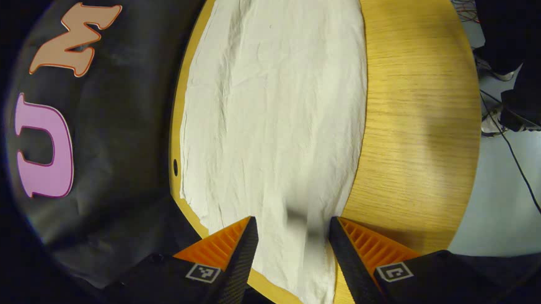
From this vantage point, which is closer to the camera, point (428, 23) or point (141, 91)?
point (428, 23)

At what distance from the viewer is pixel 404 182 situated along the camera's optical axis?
0.088 meters

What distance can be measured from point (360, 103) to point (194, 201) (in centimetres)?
37.2

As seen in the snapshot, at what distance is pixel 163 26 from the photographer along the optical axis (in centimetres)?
50.3

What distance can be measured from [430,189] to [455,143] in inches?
1.21

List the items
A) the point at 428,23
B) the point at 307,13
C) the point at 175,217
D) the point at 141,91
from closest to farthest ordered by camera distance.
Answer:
1. the point at 428,23
2. the point at 307,13
3. the point at 141,91
4. the point at 175,217

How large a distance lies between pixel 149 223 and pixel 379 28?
0.760m

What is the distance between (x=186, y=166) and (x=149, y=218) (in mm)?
354

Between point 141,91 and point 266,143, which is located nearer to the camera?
point 266,143

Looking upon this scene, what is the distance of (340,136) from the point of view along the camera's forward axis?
4.56 inches

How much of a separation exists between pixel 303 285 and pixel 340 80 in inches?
7.61

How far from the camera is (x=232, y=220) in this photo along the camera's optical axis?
0.235 meters

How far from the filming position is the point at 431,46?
0.065 metres

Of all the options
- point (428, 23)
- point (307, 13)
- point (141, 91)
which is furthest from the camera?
point (141, 91)

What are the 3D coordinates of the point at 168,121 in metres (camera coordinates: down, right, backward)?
(-0.113, -0.364, -0.632)

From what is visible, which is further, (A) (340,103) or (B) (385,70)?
(A) (340,103)

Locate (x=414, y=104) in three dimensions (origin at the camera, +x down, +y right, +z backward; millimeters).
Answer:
(-27, 74, -80)

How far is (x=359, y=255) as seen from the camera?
82 millimetres

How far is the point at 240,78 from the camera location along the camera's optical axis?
0.695 ft

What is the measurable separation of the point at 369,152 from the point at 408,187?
0.033 metres

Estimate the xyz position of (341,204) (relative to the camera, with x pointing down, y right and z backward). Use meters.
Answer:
(0.040, 0.045, -0.121)

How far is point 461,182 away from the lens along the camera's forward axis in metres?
0.063

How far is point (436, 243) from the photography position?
0.071 meters
